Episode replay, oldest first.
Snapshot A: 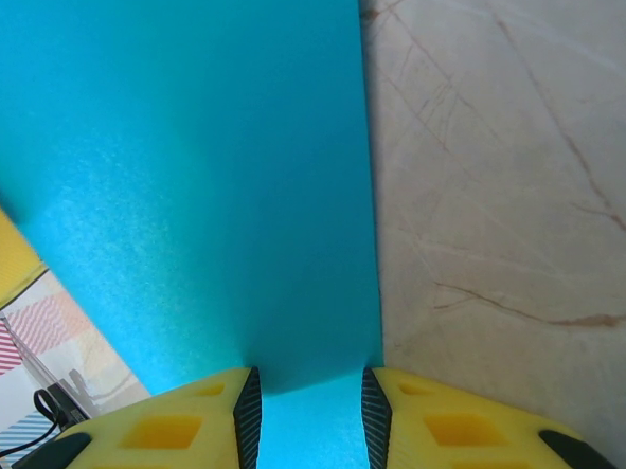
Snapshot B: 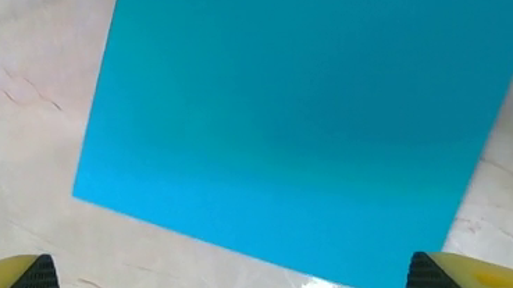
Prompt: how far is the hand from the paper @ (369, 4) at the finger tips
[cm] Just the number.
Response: 7.4

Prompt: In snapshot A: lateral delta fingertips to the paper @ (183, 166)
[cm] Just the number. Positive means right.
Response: -2.5

